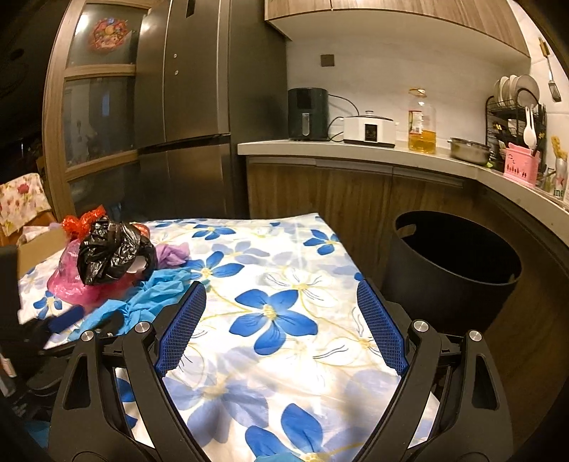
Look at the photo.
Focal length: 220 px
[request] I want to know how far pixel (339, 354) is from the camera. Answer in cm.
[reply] 17.8 cm
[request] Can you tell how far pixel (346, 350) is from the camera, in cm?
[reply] 18.2 cm
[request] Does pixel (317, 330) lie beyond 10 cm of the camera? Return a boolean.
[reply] true
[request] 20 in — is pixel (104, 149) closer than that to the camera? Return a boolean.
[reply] false
